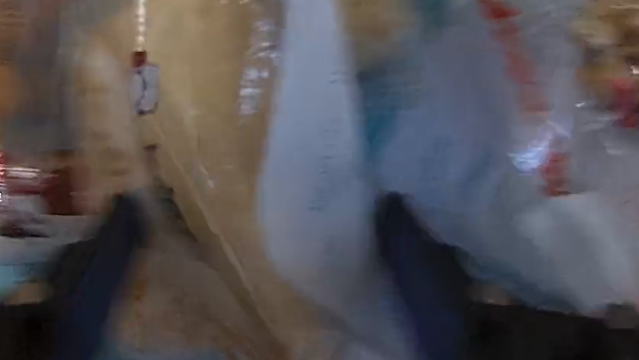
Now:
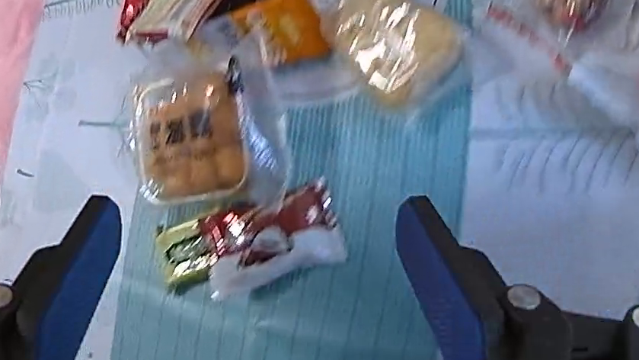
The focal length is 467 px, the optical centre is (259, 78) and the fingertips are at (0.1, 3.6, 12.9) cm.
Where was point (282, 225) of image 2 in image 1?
[47, 198]
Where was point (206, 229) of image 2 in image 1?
out of view
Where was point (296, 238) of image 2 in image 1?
[60, 223]
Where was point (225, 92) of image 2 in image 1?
out of view
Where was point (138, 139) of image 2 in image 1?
out of view
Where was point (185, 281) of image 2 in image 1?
out of view
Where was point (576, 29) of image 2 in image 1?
[621, 122]
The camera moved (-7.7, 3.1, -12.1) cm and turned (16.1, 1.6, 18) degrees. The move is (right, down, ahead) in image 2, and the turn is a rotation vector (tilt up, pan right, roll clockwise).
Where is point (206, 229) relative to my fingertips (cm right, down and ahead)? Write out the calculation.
Same point in image 1: out of view, so can't triangulate
Estimated depth ~ 28.0 cm
Right of the camera ~ -3.3 cm
Down from the camera ~ 9.5 cm
From the fingertips = (right, down, depth) - fingertips = (-3.3, 9.5, 28.0) - (0.1, 3.6, 12.9) = (-3.4, 5.9, 15.1) cm
Between the fingers? no
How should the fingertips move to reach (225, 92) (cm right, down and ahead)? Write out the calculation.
Same point in image 1: out of view, so can't triangulate
Estimated depth ~ 26.9 cm
Right of the camera = (x - centre x) * depth / focal length = (225 - 259) * 26.9 / 467 = -2.0 cm
Down from the camera = (y - centre y) * depth / focal length = (92 - 78) * 26.9 / 467 = 0.8 cm
From the fingertips = (right, down, depth) - fingertips = (-2.0, 0.8, 26.9) - (0.1, 3.6, 12.9) = (-2.1, -2.8, 14.0) cm
Between the fingers? no
